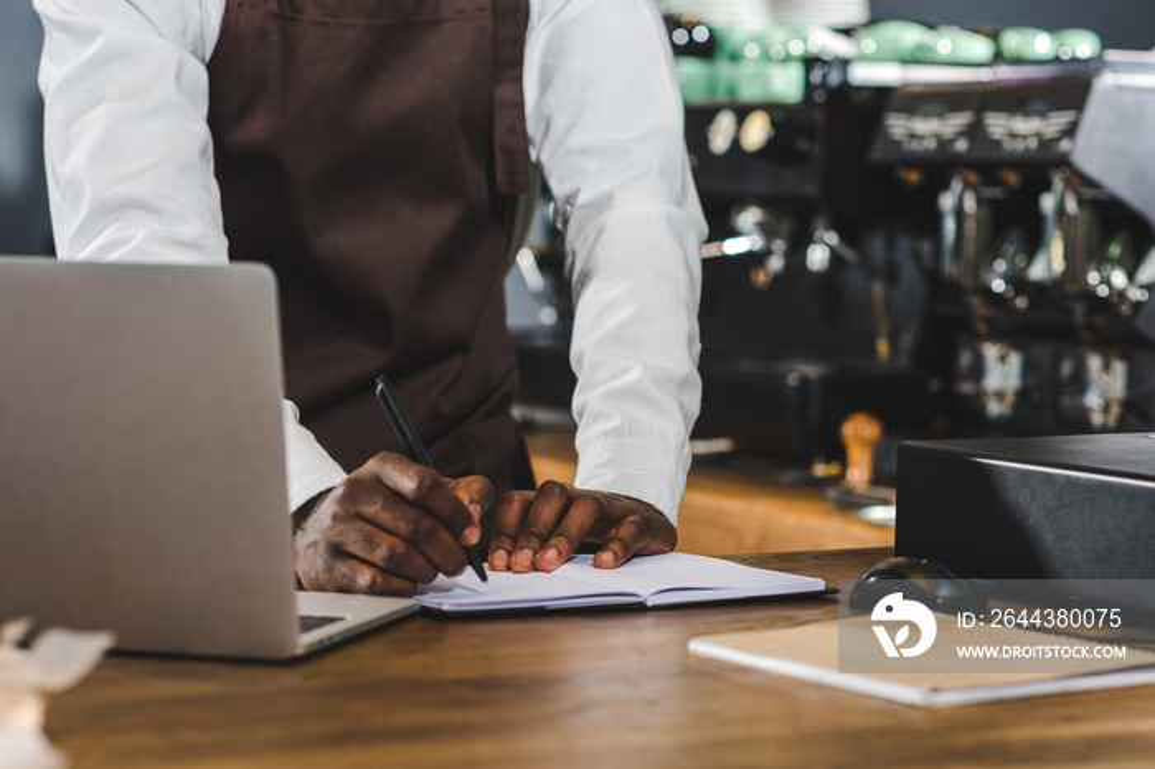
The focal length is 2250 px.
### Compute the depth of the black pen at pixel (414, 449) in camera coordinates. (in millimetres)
1352 mm

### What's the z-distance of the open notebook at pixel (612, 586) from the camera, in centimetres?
128.3 cm

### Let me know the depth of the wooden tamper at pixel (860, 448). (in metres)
2.524 m

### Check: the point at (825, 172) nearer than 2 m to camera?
nope

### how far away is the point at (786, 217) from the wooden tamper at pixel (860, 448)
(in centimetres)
45.9 cm

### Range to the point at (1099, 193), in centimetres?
231.5 cm

